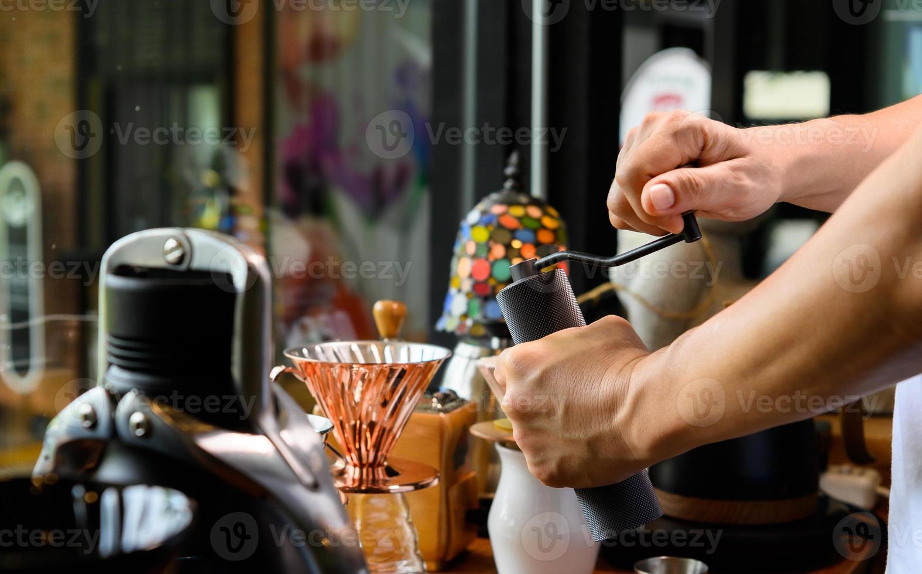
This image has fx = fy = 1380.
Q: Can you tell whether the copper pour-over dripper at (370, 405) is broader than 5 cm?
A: Yes
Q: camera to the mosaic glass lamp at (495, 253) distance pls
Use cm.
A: 134.5 cm
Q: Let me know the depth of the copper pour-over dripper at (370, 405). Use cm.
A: 102.2 cm
